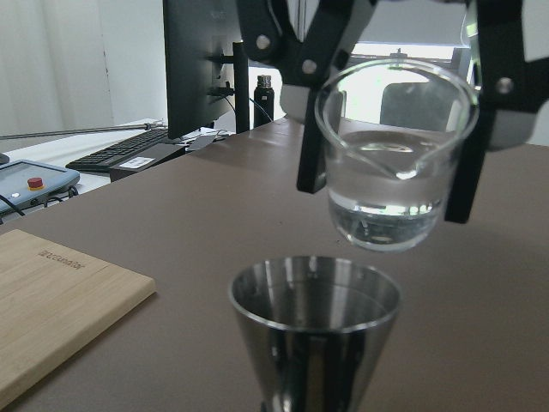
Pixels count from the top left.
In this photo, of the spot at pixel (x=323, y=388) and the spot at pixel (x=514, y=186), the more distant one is the spot at pixel (x=514, y=186).
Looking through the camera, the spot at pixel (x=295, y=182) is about 76.6 centimeters away.
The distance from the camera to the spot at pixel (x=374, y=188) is 13.0 centimeters.
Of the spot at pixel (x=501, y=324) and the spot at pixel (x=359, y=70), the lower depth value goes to the spot at pixel (x=359, y=70).
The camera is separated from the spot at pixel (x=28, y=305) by 38.6 centimeters.
